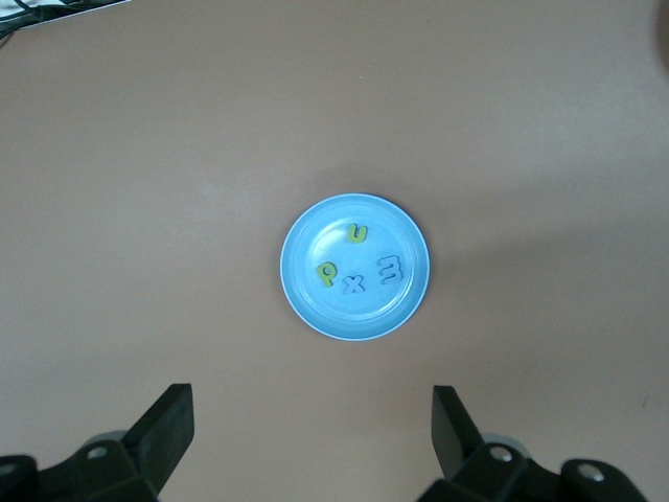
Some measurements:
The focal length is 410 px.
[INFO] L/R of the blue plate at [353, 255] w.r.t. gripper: right
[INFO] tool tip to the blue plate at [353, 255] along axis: 16 inches
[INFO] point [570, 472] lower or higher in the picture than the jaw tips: lower
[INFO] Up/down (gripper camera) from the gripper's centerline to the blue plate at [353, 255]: up
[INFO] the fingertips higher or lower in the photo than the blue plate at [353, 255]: lower
